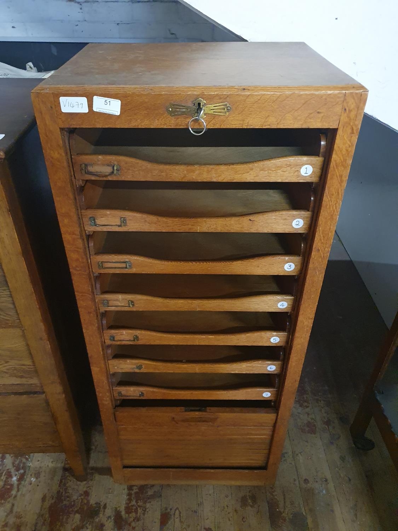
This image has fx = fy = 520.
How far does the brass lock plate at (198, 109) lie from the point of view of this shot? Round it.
About 74 cm
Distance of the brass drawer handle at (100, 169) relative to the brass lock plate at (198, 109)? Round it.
About 18 cm
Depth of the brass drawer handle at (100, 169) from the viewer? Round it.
About 80 cm
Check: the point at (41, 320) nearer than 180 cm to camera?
Yes
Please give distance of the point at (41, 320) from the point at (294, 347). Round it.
About 49 cm
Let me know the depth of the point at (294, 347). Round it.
About 101 cm
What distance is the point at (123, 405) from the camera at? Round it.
About 118 cm
